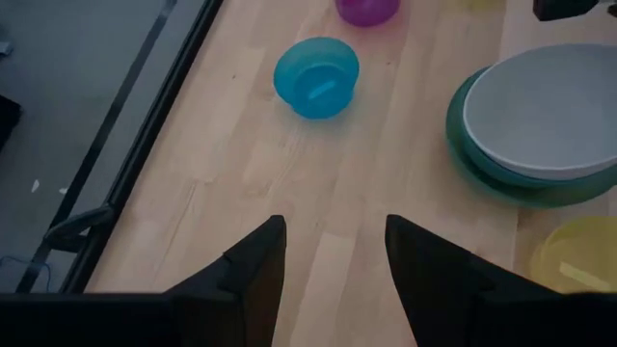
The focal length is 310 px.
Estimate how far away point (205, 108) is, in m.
0.503
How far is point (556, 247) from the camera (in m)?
0.340
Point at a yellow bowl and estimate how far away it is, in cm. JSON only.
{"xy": [575, 258], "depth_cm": 33.4}
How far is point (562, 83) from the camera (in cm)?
31.7
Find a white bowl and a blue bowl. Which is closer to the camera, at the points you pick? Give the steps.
White bowl: pixel (541, 107), depth ≈ 31.8 cm
Blue bowl: pixel (318, 66), depth ≈ 47.9 cm
Comparison: 31.8 < 47.9
Closer: white bowl
